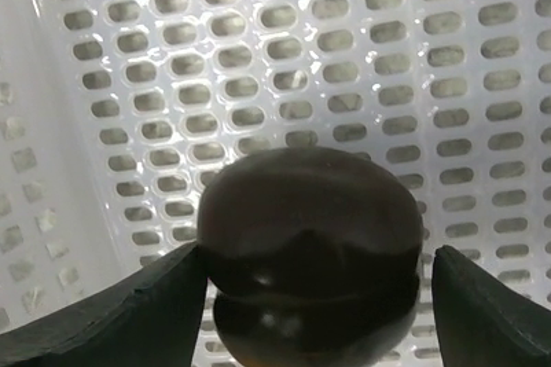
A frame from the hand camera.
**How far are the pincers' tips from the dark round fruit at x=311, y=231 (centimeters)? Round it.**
around 2 cm

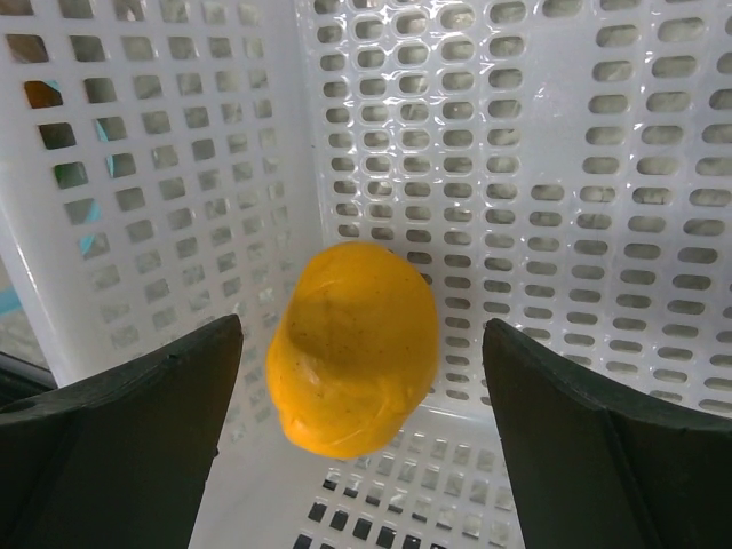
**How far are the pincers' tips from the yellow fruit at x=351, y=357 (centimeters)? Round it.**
around 1 cm

